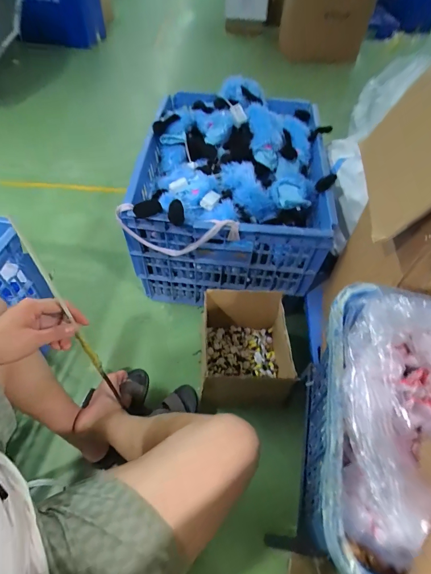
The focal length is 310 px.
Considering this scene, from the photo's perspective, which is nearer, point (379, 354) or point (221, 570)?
point (379, 354)

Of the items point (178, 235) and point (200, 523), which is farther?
point (178, 235)

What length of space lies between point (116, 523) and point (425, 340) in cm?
50.8

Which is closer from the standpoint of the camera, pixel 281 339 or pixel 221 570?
pixel 221 570

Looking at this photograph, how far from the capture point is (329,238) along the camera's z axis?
34.57 inches

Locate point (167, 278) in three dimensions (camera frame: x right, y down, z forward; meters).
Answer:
(-0.172, -0.030, 1.127)

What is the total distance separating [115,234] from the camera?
1.46 m

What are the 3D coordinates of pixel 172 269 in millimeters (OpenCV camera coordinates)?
(-148, -62, 1087)

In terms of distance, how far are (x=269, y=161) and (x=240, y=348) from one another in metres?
0.70

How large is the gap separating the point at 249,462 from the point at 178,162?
103.2 centimetres

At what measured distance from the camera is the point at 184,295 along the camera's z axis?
1.22m

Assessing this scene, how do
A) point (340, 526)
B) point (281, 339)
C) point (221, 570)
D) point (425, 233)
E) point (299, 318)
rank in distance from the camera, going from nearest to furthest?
point (340, 526) → point (425, 233) → point (221, 570) → point (281, 339) → point (299, 318)

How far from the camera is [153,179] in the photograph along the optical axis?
45.56 inches

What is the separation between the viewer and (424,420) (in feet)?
1.51

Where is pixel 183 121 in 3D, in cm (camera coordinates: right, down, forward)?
(-11.6, -59.9, 114.1)

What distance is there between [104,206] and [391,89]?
1.22 metres

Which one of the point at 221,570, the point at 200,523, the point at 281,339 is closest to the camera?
the point at 200,523

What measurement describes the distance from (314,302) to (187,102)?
3.349 ft

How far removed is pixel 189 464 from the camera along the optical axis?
1.409ft

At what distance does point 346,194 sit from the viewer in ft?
3.60

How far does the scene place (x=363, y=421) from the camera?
0.40 metres

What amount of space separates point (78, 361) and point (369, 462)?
35.29 inches

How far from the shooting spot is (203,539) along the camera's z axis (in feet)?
1.29
